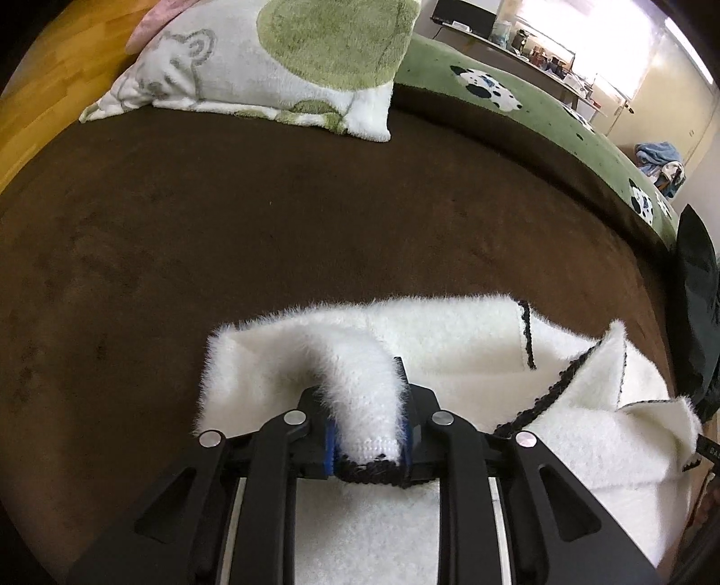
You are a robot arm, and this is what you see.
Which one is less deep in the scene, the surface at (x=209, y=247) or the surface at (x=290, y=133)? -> the surface at (x=209, y=247)
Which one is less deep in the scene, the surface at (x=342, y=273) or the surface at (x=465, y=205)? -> the surface at (x=342, y=273)
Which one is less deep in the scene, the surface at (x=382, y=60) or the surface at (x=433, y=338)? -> the surface at (x=433, y=338)
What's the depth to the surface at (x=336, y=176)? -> 24.4 cm
